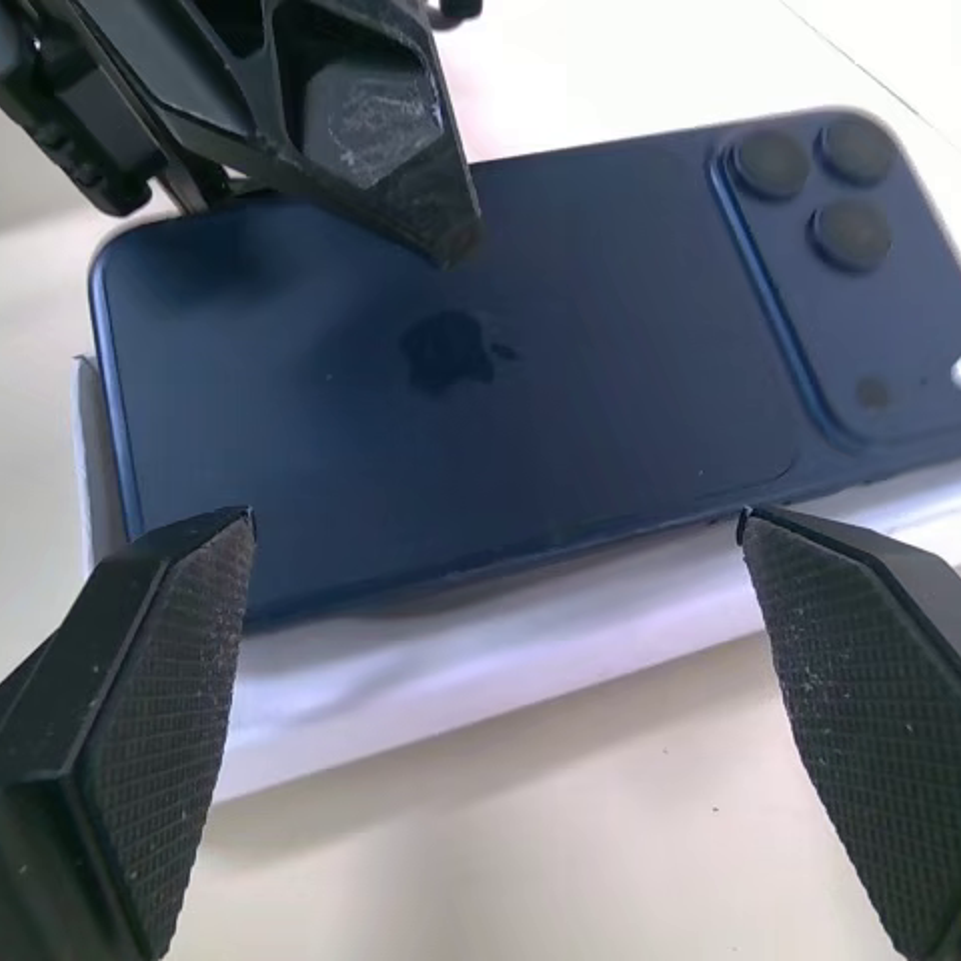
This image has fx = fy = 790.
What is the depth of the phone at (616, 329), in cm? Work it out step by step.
True size ≈ 16.4 cm
Edge pixels: (115, 445), (954, 252)
Size in pixels = sqrt((954 - 115)^2 + (445 - 252)^2) = 861 px
Depth = focal length * true size / size in pixels = 790 * 16.4 / 861 = 15.0 cm
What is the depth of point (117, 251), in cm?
14.2
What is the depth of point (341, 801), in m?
0.141
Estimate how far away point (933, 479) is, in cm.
15.6
